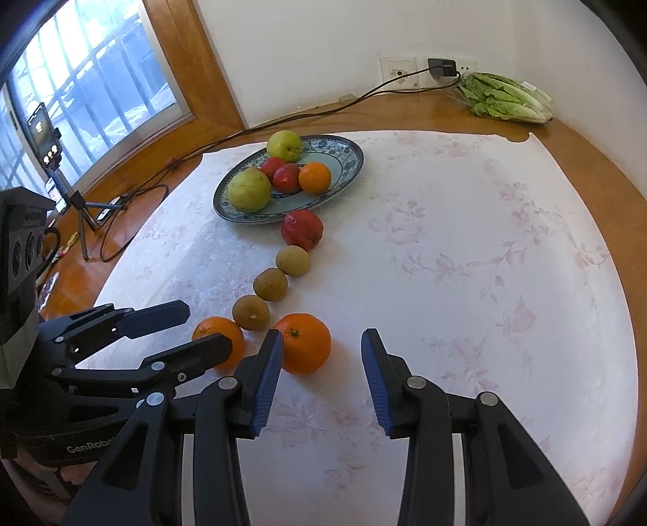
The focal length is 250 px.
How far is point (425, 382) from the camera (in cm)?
7.3
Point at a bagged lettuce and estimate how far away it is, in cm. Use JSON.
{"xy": [506, 97], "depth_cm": 28.3}
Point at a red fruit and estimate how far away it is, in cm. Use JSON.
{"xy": [302, 229], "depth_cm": 18.6}
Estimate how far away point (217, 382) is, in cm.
7.6
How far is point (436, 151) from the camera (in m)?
0.258
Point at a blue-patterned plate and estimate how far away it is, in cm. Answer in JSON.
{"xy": [348, 162], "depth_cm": 25.8}
